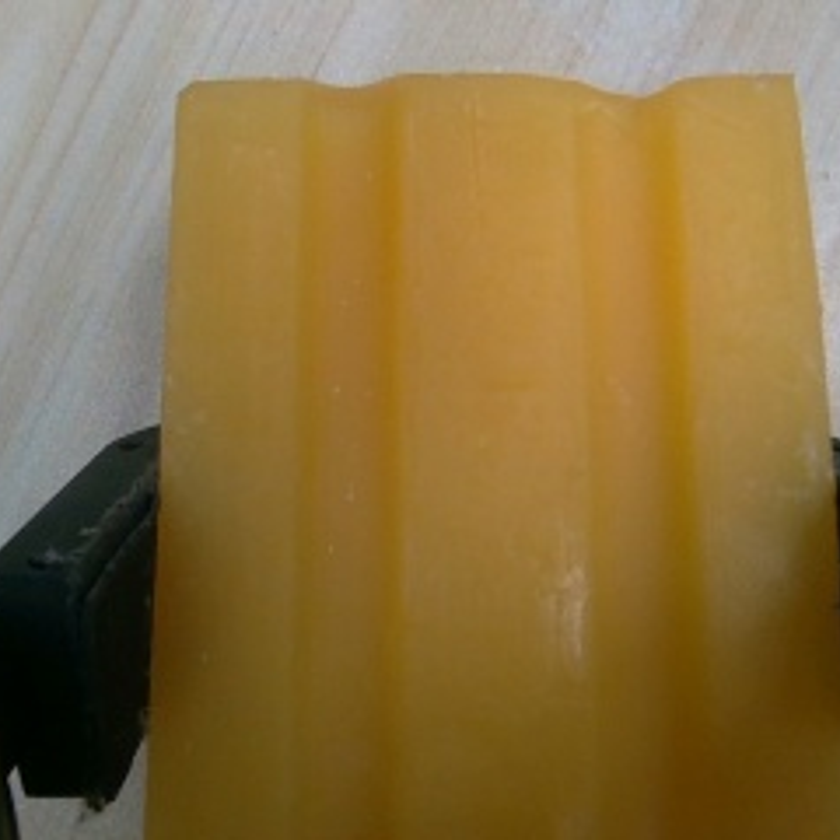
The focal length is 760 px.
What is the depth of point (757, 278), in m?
0.09
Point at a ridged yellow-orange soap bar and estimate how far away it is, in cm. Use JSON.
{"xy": [491, 435], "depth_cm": 8.1}
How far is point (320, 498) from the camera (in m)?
0.07
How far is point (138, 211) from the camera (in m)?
0.12
